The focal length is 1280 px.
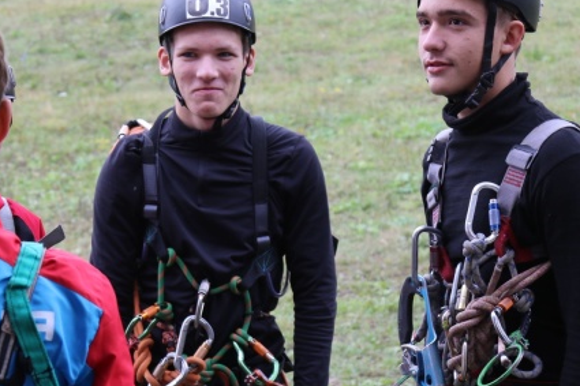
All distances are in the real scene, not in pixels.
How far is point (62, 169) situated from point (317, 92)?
3454mm

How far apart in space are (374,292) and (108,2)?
11.5 metres

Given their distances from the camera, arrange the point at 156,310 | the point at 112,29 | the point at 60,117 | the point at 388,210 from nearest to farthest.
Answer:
the point at 156,310 → the point at 388,210 → the point at 60,117 → the point at 112,29

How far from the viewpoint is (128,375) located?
2447 millimetres

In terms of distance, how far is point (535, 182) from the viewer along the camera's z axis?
3.05 metres

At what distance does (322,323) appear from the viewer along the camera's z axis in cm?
371

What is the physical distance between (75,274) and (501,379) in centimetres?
123

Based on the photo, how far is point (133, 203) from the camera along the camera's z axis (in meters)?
3.66

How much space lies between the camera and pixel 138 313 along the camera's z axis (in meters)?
3.67

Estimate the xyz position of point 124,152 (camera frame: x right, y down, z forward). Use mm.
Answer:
(-478, -118, 3704)

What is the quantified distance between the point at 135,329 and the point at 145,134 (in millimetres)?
573

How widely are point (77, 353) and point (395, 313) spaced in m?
5.27

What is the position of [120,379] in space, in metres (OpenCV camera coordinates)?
(-0.32, 0.35, 2.42)

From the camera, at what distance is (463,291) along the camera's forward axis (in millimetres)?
3254

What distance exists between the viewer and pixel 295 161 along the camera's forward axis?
12.1 ft

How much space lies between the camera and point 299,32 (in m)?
16.3

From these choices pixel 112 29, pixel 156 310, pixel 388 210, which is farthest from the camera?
pixel 112 29

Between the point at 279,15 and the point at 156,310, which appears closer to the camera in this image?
the point at 156,310

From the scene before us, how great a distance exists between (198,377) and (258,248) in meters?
0.39

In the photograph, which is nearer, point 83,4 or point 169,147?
point 169,147

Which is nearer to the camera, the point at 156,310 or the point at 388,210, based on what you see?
the point at 156,310

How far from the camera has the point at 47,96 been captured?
13.4 m

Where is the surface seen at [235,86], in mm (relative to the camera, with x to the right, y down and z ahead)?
(-158, -309, 3718)
